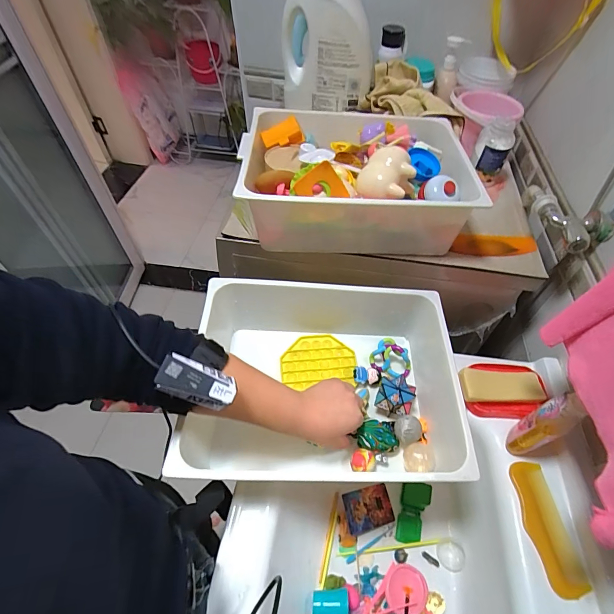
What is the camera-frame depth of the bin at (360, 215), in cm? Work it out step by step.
Edge pixels: (233, 190), (491, 205)
True size across the line of sight ≈ 44.7 cm
Size in pixels = √((491 − 233)² + (205 − 190)²) = 258 px
Focal length ≈ 350 px
Distance from the camera = focal length × true size ÷ size in pixels = 350 × 44.7 ÷ 258 = 60.6 cm
